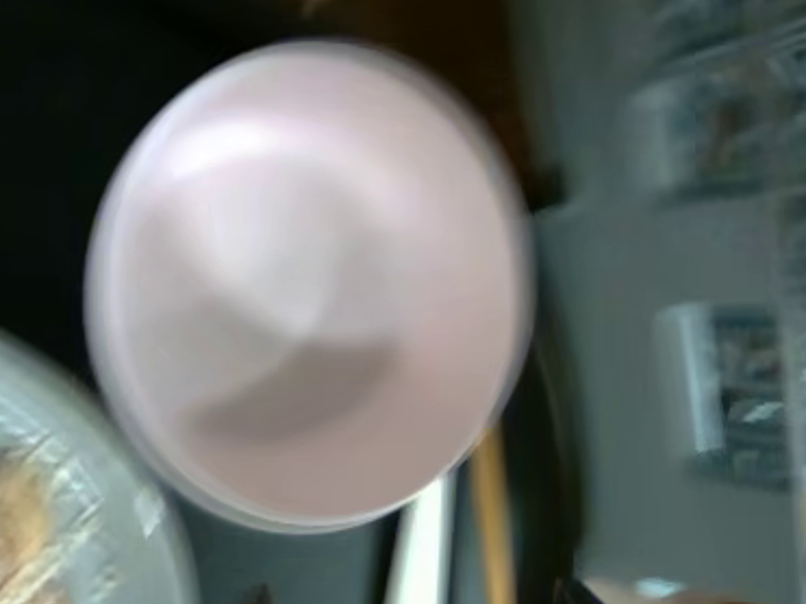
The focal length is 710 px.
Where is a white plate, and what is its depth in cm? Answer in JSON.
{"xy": [309, 279], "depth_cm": 22.2}
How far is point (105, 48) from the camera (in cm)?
18.6
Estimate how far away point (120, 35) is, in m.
0.19
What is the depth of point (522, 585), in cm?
28.5
